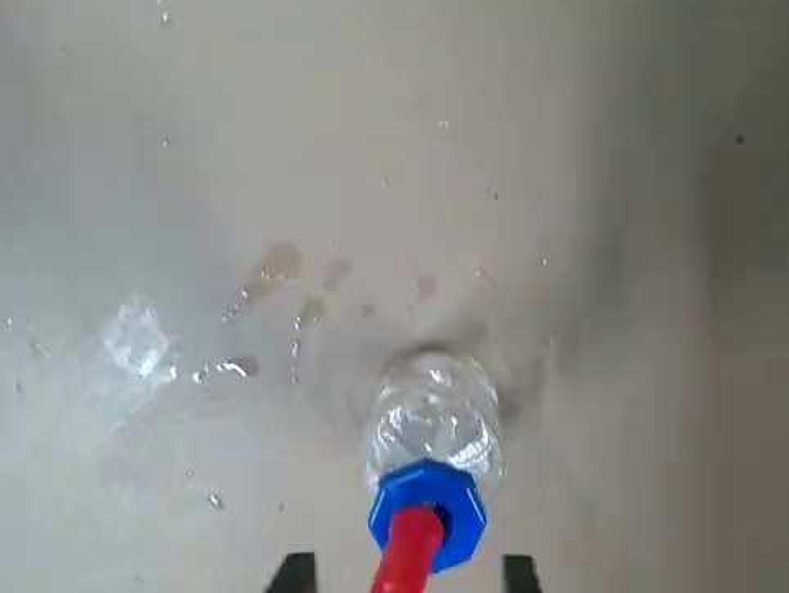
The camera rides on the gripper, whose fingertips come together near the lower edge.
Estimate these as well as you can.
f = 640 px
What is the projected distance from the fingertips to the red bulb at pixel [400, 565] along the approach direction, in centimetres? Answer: 0.9
